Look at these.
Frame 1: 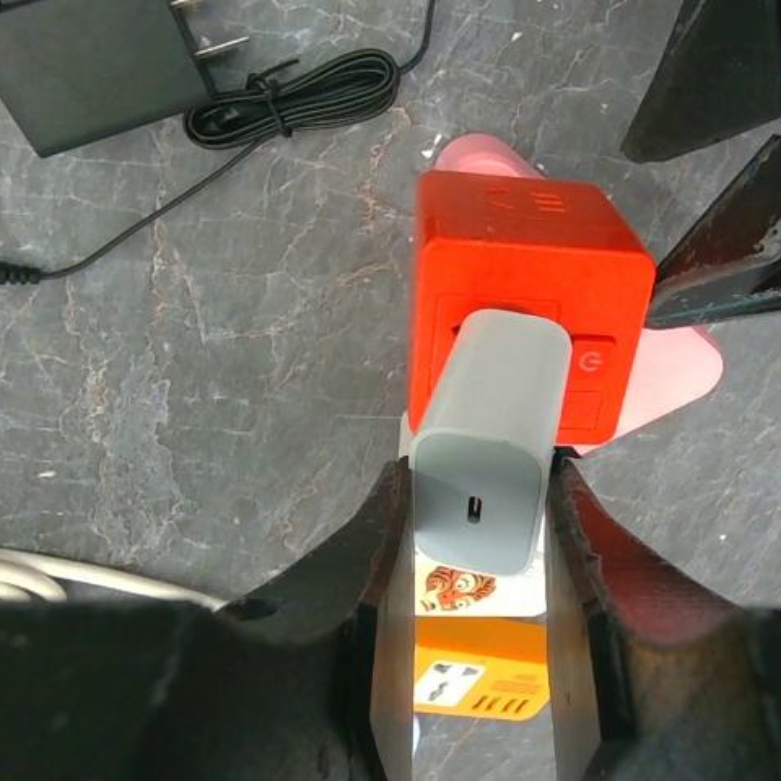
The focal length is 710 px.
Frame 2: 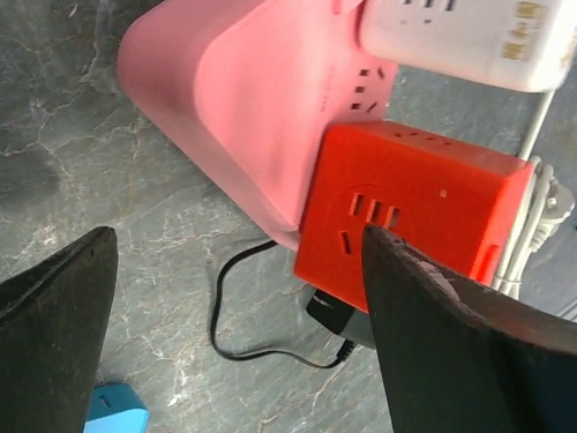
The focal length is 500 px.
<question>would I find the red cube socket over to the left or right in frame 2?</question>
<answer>Right</answer>
